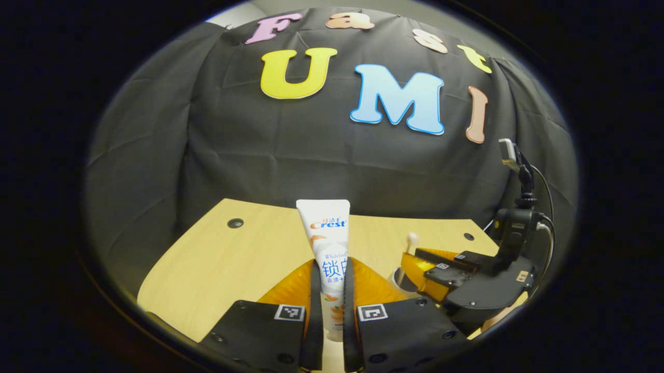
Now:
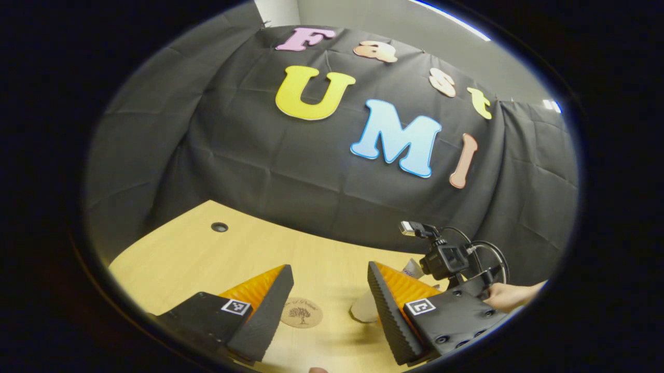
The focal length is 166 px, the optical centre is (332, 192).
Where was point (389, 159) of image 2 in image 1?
[394, 120]
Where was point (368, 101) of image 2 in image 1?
[357, 67]
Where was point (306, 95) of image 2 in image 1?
[290, 75]
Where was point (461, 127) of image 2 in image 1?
[464, 81]
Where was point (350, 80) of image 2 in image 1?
[331, 52]
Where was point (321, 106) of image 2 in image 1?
[309, 82]
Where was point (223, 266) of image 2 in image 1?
[240, 259]
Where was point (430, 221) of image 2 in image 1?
[453, 180]
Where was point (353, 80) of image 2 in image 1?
[334, 51]
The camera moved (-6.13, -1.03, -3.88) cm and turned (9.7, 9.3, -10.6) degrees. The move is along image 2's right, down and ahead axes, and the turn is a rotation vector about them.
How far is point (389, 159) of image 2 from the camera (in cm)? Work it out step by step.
Match in image 1: (394, 120)
Lens distortion: too large to triangulate
Estimated depth: about 78.0 cm
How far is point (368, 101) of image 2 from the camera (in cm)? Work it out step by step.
Match in image 1: (357, 67)
Lens distortion: too large to triangulate
Estimated depth: about 71.5 cm
